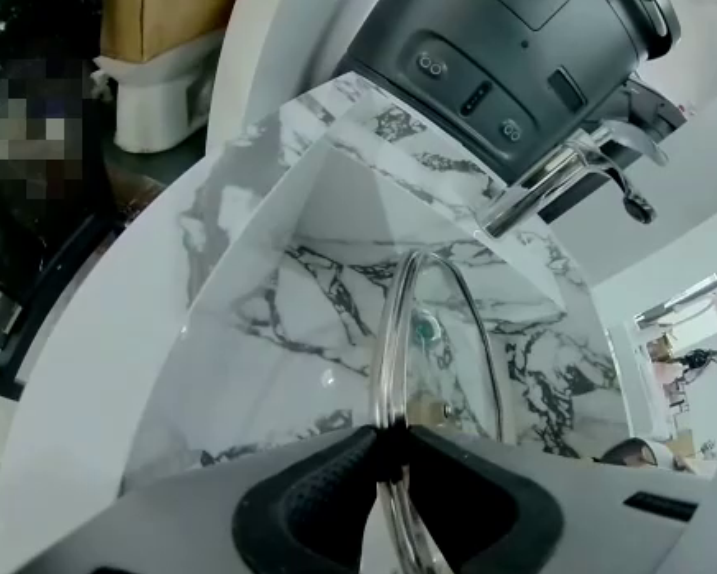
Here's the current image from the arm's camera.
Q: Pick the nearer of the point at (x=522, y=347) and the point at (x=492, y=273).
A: The point at (x=492, y=273)
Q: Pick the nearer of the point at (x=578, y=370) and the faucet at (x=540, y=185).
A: The faucet at (x=540, y=185)
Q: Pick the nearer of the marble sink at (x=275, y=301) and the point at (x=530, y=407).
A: The marble sink at (x=275, y=301)
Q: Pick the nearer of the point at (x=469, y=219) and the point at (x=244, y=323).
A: The point at (x=244, y=323)
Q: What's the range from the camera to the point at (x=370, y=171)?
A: 21.6 centimetres
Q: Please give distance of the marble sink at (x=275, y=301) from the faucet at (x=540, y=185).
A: 30.2 centimetres
